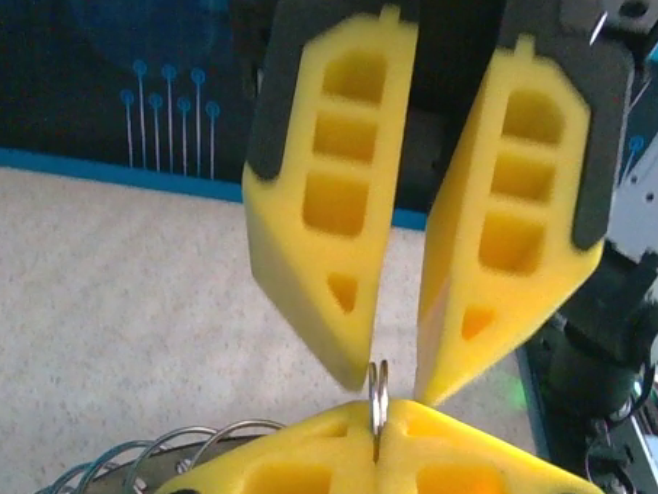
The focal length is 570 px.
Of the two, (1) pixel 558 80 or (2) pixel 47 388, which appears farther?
(2) pixel 47 388

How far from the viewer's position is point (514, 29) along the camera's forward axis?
99mm

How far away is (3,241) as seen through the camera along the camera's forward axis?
1.897 feet

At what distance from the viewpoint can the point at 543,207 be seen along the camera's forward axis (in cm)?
9.4

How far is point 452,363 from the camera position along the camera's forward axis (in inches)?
3.54

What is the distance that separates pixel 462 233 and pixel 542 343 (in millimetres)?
448

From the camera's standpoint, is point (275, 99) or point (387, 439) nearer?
point (387, 439)

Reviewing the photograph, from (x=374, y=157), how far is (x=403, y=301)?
465 mm

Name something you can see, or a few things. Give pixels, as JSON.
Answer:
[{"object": "keyring", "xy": [379, 388]}]

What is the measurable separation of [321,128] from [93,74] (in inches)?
27.58

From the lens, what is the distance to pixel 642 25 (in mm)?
119

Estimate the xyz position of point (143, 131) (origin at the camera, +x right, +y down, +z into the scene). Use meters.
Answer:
(-0.237, -0.148, 0.736)

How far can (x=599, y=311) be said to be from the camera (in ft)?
1.202

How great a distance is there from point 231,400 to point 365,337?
1.176 ft

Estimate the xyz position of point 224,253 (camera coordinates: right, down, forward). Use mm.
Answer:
(-107, 6, 594)

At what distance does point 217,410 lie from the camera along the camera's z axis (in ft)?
1.373

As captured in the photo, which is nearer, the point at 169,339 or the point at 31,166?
the point at 169,339

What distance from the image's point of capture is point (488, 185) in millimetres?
94
